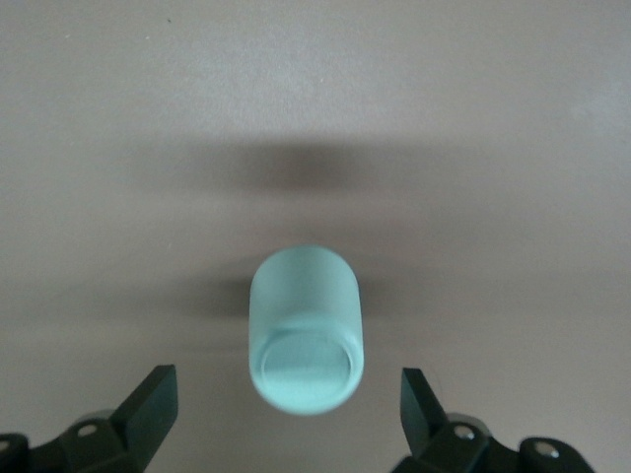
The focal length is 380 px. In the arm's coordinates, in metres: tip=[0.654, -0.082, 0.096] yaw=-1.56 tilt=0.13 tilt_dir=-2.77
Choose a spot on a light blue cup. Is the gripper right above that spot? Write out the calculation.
Light blue cup: pixel (306, 312)
Where the gripper would land: (293, 354)
Error right in the picture ≈ 0.007 m
Error up in the picture ≈ 0.017 m
Picture right, in the arm's axes = (cos(yaw), sin(yaw)) = (cos(-1.56), sin(-1.56)) = (0.011, -1.000)
Picture up, in the arm's axes = (-sin(yaw), cos(yaw)) = (1.000, 0.011)
Move = error right × picture right + error up × picture up = 0.007 × (0.011, -1.000) + 0.017 × (1.000, 0.011) = (0.017, -0.007) m
New position = tip + move = (0.654, -0.082) + (0.017, -0.007) = (0.671, -0.089) m
Distance to move = √(0.017² + (-0.007)²) = 0.018 m
Lined up (within 0.02 m)? 0.018 < 0.02, so yes
